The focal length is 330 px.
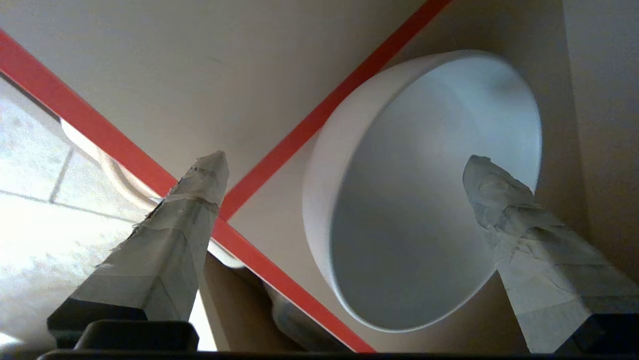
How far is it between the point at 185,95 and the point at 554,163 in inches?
11.73

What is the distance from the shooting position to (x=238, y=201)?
153 mm

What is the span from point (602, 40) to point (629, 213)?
19.2 centimetres

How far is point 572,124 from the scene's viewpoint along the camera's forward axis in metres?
0.269

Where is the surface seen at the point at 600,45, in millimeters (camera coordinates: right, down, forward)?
(190, -92, 216)

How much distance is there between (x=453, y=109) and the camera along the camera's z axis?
149 mm

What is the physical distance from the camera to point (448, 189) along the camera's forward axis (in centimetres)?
16.7

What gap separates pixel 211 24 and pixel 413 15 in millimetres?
100

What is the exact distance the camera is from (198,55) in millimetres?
126

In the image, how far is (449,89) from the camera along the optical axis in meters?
0.143

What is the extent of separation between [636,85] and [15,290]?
0.836 metres

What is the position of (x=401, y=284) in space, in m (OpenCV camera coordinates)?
(0.039, 0.048, 0.152)

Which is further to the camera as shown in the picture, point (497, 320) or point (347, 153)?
point (497, 320)

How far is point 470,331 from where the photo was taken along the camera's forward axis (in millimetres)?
299

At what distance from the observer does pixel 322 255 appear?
0.110 metres

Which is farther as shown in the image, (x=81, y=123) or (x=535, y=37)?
(x=535, y=37)

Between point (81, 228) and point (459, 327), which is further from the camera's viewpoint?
point (81, 228)

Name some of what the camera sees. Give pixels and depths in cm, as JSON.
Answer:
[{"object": "bowl", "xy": [425, 200], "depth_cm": 16.9}]
